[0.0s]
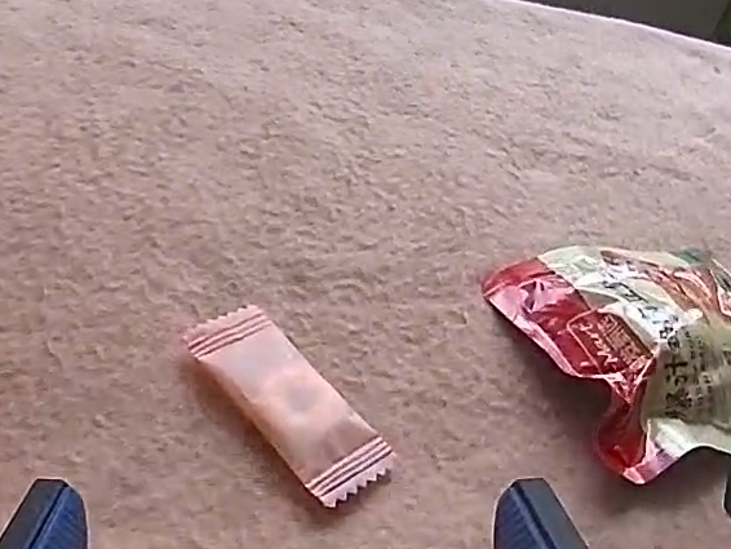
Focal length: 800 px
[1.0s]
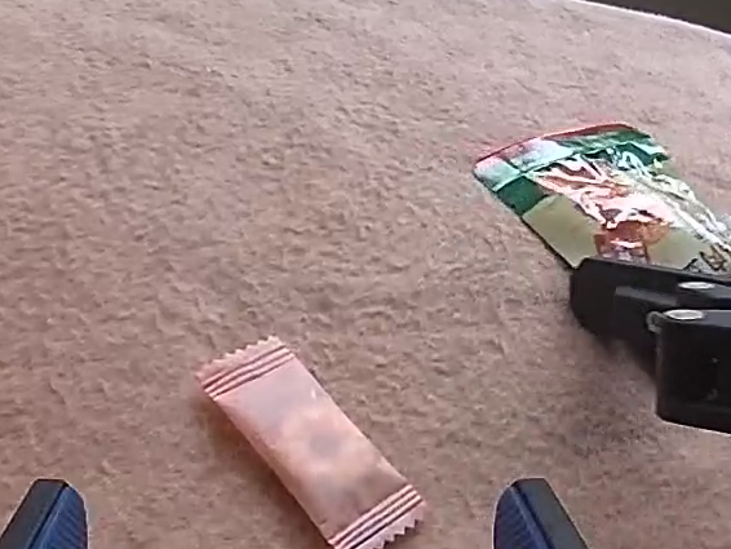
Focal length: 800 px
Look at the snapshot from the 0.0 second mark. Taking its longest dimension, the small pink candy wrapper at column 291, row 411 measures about 4.9 cm.
